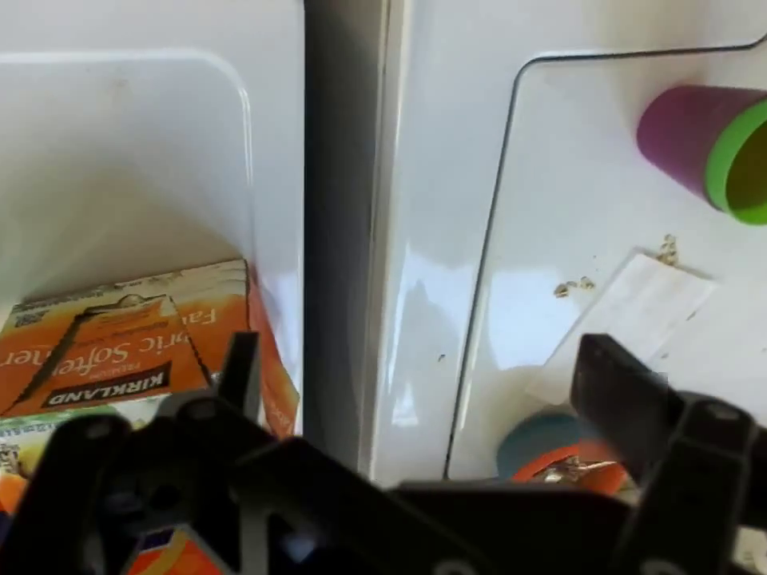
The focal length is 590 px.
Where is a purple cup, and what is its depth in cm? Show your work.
Position in the image: (680, 135)
Endpoints: (721, 211), (728, 87)
Span in the image = √((728 - 721)² + (211 - 87)²) = 124 px
Actual span ≈ 8.1 cm
Depth = focal length · actual span / span in the image = 590 · 8.1 / 124 = 38.5 cm
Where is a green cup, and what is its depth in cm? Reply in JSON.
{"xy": [755, 168], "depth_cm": 38.2}
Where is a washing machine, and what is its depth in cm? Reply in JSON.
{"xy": [555, 184], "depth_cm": 45.2}
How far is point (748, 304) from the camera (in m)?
0.546
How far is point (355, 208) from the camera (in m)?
0.487
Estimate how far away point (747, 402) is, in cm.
63.3
